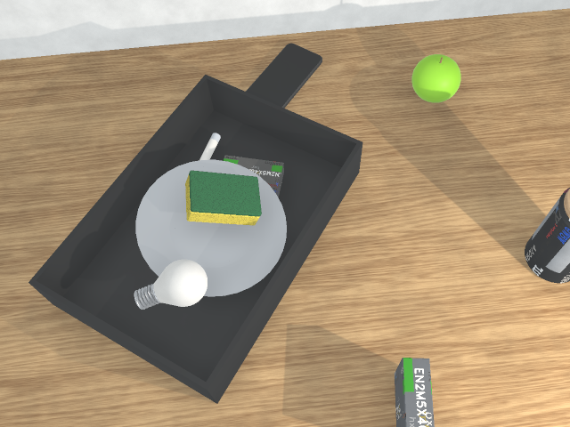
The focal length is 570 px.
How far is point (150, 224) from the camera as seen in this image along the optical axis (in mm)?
750

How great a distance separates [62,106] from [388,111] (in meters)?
0.522

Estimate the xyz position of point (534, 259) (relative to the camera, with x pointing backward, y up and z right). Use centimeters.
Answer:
(-73.4, -5.9, 32.4)

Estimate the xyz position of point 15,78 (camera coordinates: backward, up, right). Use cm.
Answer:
(-96.5, 22.4, -44.7)

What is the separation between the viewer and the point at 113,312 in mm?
751

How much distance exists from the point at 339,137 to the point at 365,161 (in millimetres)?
84

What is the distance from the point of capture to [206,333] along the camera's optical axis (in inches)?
28.81

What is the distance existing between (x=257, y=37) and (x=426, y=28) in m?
0.292

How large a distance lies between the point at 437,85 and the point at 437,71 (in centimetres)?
2.1

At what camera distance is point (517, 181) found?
32.57 inches

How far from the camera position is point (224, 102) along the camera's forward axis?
2.873 ft

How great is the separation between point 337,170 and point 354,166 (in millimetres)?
52

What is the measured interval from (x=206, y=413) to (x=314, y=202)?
1.044 ft

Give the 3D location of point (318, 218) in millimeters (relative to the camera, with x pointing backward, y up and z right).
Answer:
(-741, -6, 43)

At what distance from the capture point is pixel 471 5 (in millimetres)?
1089

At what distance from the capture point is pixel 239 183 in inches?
29.79

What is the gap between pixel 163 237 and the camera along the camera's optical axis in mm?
751

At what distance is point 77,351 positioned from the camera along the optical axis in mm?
730
